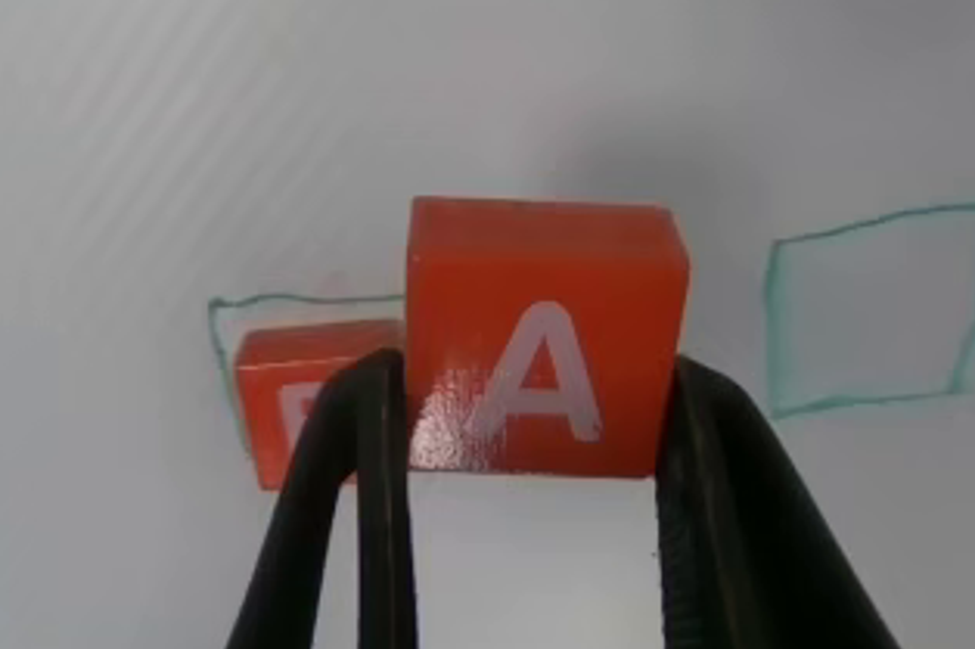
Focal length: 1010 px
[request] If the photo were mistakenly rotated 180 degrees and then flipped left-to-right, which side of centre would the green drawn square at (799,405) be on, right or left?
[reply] right
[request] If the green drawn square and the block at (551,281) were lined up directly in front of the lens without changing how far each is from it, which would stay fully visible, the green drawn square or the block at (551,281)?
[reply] the block
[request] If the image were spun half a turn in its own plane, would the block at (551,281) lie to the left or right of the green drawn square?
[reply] right
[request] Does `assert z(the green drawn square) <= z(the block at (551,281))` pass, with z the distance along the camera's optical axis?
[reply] no
